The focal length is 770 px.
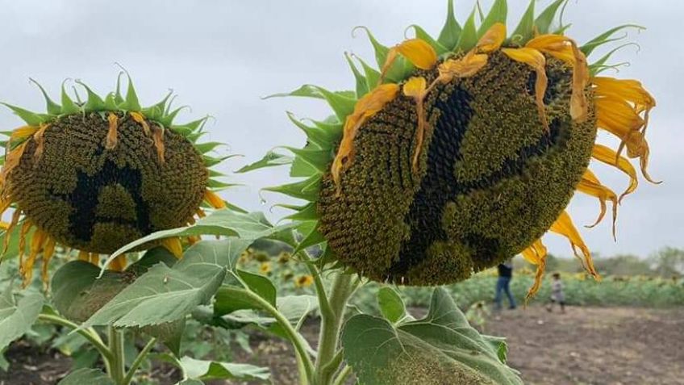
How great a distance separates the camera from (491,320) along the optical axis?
31.9 feet

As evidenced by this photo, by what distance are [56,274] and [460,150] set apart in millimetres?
748

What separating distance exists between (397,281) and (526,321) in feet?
31.8

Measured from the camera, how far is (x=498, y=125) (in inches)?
33.4

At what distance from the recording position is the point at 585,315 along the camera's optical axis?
1180 cm

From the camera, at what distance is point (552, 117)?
88cm

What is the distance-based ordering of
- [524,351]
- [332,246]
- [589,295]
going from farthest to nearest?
1. [589,295]
2. [524,351]
3. [332,246]

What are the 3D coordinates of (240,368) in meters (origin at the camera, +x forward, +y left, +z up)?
(1.68, 0.22, -0.38)

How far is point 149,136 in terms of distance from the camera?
1.22m

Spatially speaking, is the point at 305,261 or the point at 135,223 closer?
the point at 305,261

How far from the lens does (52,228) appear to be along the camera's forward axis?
1.24 meters

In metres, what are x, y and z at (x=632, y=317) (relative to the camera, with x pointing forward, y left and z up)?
(11.42, -4.31, -1.85)

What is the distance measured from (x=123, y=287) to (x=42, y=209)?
196mm

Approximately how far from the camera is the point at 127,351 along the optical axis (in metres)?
3.69

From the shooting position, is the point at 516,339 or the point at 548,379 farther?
the point at 516,339

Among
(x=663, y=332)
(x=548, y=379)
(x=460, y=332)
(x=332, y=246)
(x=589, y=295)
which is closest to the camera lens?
(x=332, y=246)

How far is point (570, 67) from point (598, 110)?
0.11 meters

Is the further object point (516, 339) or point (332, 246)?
point (516, 339)

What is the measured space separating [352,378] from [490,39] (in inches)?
165

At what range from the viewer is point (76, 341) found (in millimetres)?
3711

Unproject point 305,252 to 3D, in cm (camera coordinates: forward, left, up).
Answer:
(105, 5, -8)

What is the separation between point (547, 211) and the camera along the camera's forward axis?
883mm

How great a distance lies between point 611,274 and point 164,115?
896 inches
